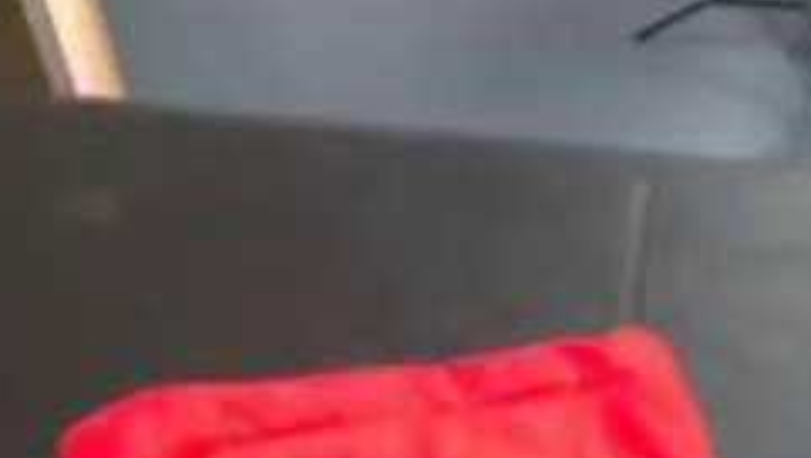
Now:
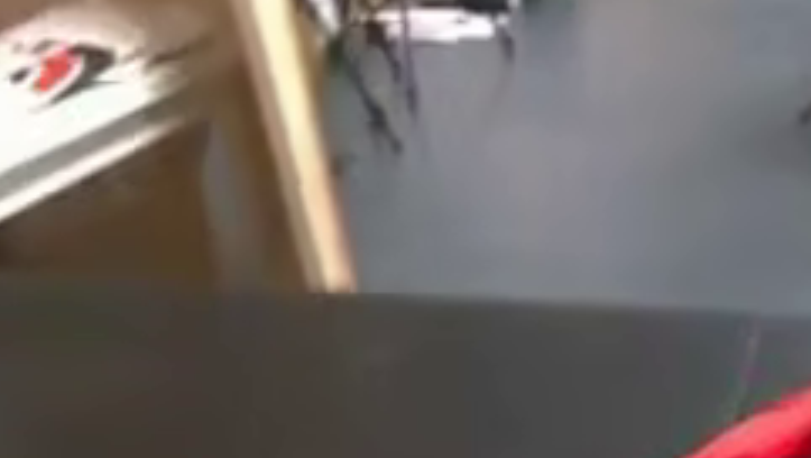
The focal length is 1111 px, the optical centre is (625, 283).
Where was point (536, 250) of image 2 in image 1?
[327, 8]
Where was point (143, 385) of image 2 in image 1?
out of view
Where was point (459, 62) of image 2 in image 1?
out of view
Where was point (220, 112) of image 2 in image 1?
out of view
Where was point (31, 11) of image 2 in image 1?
out of view
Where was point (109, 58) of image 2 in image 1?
out of view
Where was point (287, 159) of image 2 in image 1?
out of view
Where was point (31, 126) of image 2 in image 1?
out of view
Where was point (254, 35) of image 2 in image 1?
out of view
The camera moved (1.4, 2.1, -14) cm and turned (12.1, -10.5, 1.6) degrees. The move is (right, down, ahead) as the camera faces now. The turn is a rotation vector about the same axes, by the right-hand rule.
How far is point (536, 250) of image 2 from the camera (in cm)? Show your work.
Match in image 1: (327, 8)
Lens distortion: small
Corrected for the turn = (327, 8) rotated by (-12.1, 10.5, -1.6) degrees = (539, 258)
Disparity in y = 258 − 250 = 8 px, too small to triangulate
Depth by eye ≈ 259.8 cm
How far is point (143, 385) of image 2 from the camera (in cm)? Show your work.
Match in image 1: out of view, so can't triangulate
Depth by eye ≈ 49.2 cm
